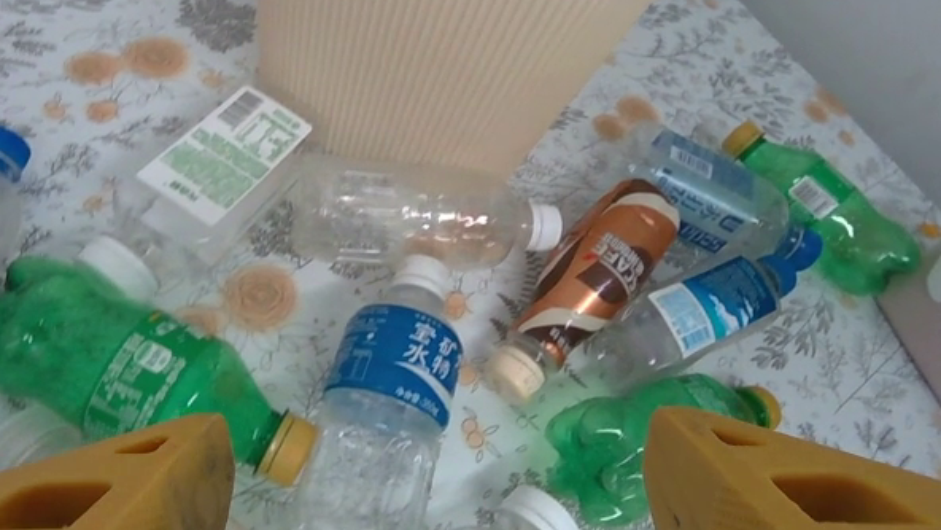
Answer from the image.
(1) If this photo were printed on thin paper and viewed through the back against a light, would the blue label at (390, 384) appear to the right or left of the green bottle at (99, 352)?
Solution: left
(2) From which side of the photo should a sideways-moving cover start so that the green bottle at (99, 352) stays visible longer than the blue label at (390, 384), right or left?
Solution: right
